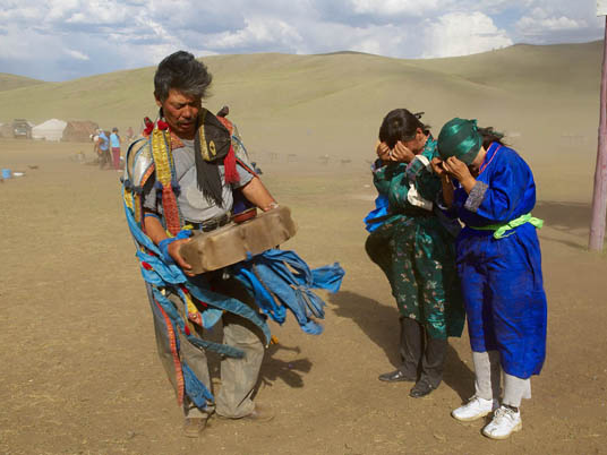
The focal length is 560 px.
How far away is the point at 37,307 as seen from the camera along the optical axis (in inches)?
222

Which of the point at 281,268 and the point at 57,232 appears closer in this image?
the point at 281,268

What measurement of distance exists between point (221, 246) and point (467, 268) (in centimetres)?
139

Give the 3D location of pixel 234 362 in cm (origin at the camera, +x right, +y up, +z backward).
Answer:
(-41, -81, -337)

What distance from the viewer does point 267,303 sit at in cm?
323

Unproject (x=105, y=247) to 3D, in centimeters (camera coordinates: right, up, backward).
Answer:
(-291, -29, -832)

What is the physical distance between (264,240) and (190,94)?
2.81 ft

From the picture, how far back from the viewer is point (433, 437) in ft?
10.7

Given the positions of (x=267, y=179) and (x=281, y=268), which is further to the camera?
(x=267, y=179)

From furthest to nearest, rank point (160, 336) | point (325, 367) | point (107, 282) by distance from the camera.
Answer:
point (107, 282) → point (325, 367) → point (160, 336)

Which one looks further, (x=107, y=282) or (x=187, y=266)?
(x=107, y=282)

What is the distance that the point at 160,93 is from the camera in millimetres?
2970

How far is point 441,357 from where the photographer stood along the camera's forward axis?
371 cm

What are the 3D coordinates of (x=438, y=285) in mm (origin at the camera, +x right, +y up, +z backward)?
(857, -369, -3543)

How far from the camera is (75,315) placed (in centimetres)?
545

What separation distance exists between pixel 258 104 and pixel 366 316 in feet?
166

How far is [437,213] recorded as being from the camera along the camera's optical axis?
137 inches

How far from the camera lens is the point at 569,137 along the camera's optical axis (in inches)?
1182

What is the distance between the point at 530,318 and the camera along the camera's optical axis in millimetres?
3014

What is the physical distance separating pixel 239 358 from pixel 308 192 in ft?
36.7

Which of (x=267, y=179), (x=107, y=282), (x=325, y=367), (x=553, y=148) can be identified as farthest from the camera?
(x=553, y=148)

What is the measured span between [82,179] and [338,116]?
92.9ft

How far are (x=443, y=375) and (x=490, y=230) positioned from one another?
1.55 m
